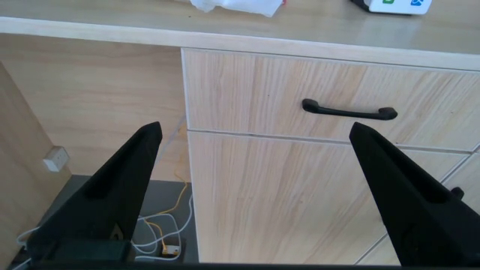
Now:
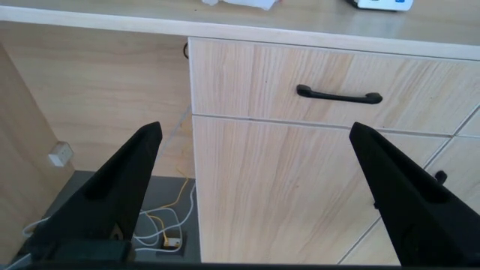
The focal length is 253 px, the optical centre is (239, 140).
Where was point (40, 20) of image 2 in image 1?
[12, 29]
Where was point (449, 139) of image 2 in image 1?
[469, 155]
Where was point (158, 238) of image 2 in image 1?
[156, 245]
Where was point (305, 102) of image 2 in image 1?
[311, 117]
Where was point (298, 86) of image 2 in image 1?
[304, 101]
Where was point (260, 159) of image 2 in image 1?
[262, 175]
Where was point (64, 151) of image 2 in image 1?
[60, 155]
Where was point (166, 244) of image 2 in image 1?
[164, 252]
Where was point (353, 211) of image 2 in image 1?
[360, 226]
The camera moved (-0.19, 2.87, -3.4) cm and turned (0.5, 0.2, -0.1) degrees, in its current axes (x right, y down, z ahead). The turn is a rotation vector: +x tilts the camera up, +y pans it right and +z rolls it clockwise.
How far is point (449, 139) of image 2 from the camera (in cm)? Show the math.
Same point in image 1: (469, 155)
Lens distortion: small
With the camera's turn undone = (469, 155) rotated by (-0.5, -0.2, 0.1) degrees = (467, 158)
Shift in y = 158 − 139 = 19 px
Pixels from centre = 158 − 140 = 18 px
Depth = (focal length × move down − pixels from centre × move ahead) ÷ shift = (253 × 2.87 − 18 × (-3.4)) ÷ 19 = (726.11 − (-61.2)) ÷ 19 = 787.31 ÷ 19 = 41.4 cm
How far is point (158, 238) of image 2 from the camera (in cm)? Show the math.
Same point in image 1: (156, 245)
Lens distortion: small
With the camera's turn undone = (156, 245) rotated by (-0.5, -0.2, 0.1) degrees = (155, 248)
Shift in y = 248 − 238 = 10 px
Pixels from centre = 248 − 140 = 108 px
Depth = (focal length × move down − pixels from centre × move ahead) ÷ shift = (253 × 2.87 − 108 × (-3.4)) ÷ 10 = (726.11 − (-367.2)) ÷ 10 = 1093.31 ÷ 10 = 109.3 cm
